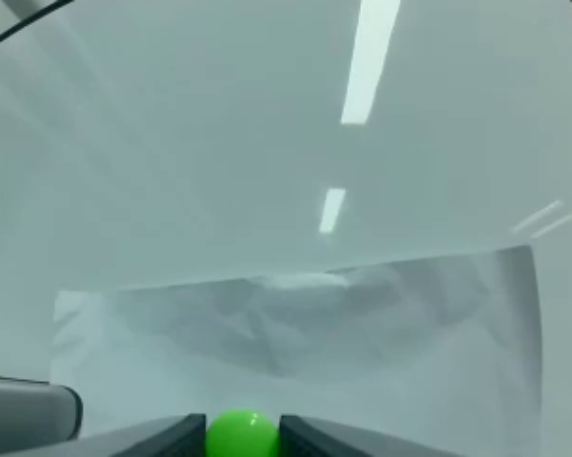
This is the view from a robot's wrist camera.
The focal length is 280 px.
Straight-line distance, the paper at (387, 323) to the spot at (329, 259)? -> As the crow flies, the paper at (387, 323) to the spot at (329, 259) is 0.035 m.
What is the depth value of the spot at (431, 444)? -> The camera sees the spot at (431, 444) at a depth of 0.090 m.
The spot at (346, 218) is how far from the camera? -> Looking through the camera, the spot at (346, 218) is about 0.126 m away.
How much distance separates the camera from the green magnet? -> The camera is separated from the green magnet by 0.090 m.
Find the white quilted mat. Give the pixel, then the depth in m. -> I don't see the white quilted mat anywhere in the frame.
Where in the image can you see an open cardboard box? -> No open cardboard box in view, so I can't say.
